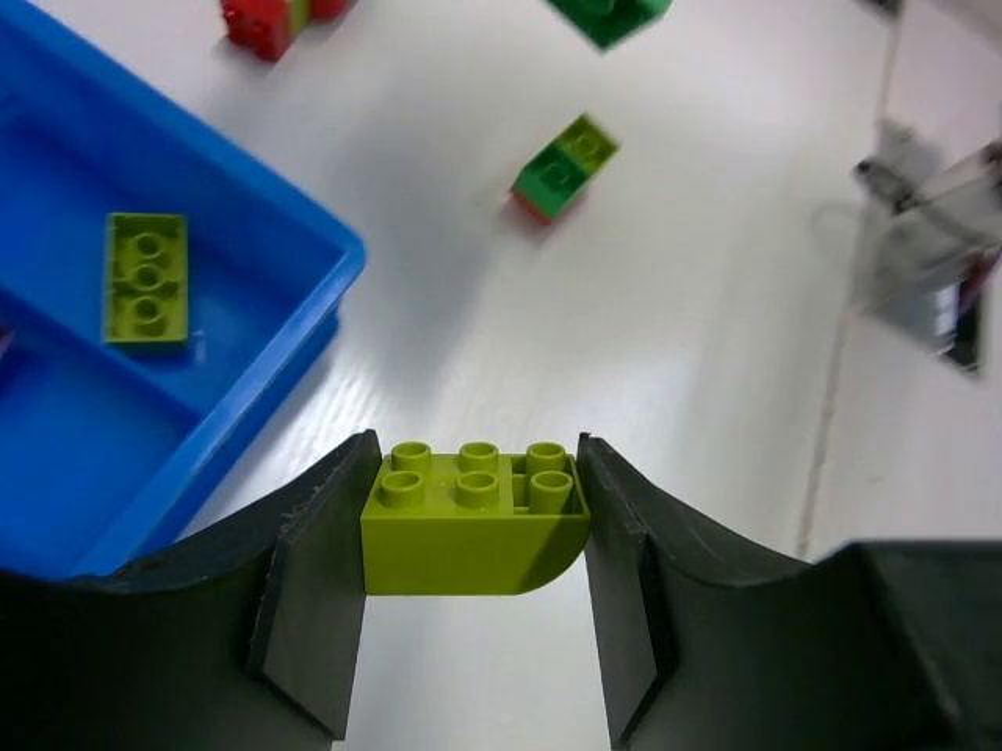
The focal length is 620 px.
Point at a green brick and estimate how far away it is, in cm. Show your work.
Position in the image: (478, 520)
Edge pixels: (362, 518), (589, 518)
Span in the image = 589 - 362 = 227 px
True span: about 4.6 cm
Distance = focal length * true span / span in the image = 620 * 4.6 / 227 = 12.6 cm
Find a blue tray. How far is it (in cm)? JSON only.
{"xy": [119, 441], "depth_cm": 27.5}
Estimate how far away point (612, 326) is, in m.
0.379
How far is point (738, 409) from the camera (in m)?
0.391
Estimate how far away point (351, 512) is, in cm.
12.1
